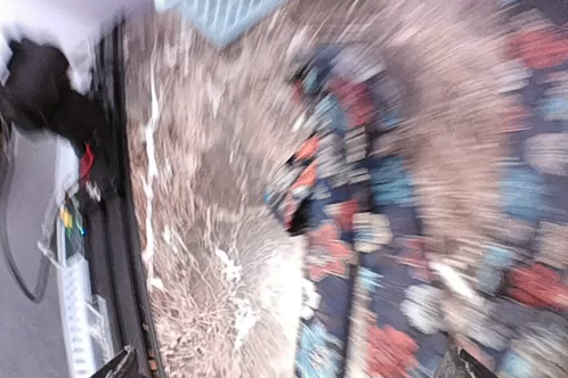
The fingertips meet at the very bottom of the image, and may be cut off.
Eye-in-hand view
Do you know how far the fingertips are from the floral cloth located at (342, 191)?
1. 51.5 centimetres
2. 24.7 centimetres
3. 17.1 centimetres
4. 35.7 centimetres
3. 17.1 centimetres
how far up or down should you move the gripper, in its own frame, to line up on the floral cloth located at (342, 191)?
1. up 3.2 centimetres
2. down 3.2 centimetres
2. down 3.2 centimetres
